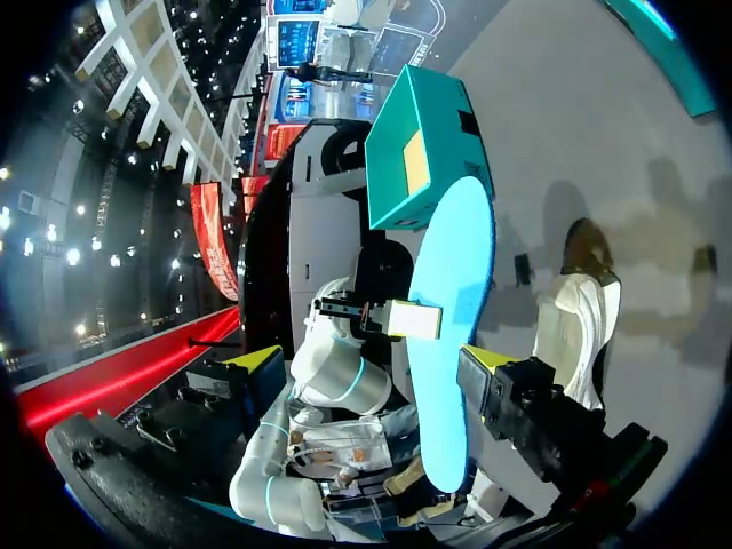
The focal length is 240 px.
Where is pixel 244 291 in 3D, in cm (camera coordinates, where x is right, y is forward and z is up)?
(-136.0, 239.7, -29.2)

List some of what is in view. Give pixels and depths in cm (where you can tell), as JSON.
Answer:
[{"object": "shoe", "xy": [578, 319]}, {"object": "insole", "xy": [451, 332], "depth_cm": 14.3}]

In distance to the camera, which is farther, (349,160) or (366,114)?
(366,114)

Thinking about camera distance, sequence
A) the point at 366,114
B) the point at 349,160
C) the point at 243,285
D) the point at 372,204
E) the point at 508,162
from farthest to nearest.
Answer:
the point at 366,114, the point at 349,160, the point at 243,285, the point at 372,204, the point at 508,162

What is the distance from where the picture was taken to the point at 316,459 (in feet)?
3.613

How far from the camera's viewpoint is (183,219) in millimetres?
5319

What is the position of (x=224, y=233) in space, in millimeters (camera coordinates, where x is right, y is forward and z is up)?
(-4076, 5982, 863)

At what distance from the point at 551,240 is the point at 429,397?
288mm

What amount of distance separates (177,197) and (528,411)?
7529mm

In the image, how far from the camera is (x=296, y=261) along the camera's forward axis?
8.199 feet

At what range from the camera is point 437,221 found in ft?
0.638

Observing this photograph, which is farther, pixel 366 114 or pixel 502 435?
pixel 366 114

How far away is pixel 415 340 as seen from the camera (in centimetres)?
18.2

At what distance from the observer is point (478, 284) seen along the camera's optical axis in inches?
5.17

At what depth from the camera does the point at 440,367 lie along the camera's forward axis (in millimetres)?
146

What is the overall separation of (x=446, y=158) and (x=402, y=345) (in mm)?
707

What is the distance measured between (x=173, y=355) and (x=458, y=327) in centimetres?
690.7

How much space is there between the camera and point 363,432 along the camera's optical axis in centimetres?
120.7
